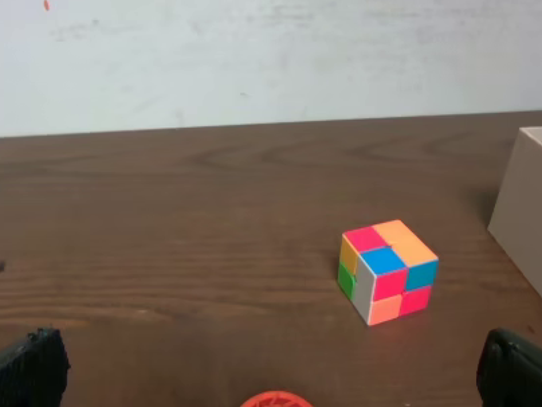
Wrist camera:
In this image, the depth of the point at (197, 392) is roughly 27.1cm.
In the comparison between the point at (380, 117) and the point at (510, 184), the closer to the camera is the point at (510, 184).
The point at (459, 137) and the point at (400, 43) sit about 14.5cm from each other.
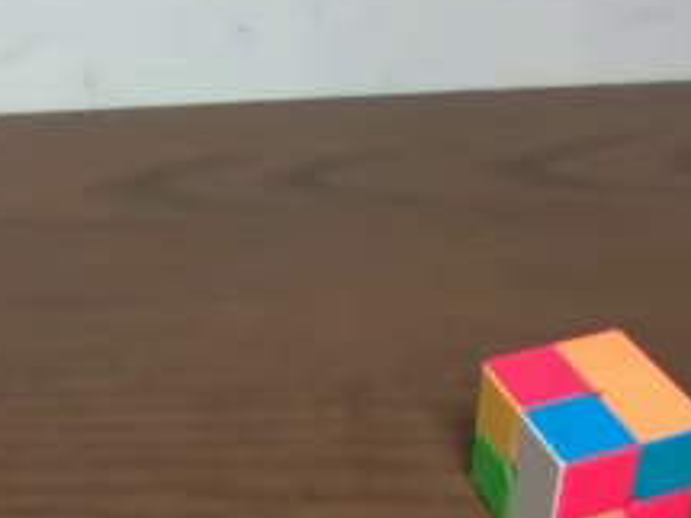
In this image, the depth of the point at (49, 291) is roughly 44.5cm.
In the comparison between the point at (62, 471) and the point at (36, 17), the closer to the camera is the point at (62, 471).
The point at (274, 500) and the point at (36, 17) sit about 34.7cm from each other.
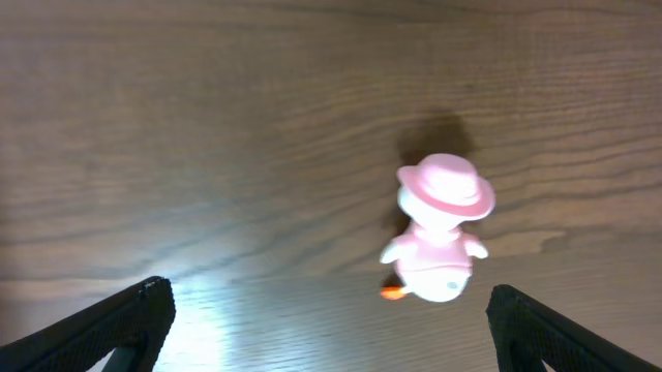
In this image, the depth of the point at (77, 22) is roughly 23.2cm.
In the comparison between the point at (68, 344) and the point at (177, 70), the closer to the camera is the point at (68, 344).
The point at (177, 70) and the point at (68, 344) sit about 22.0cm from each other.
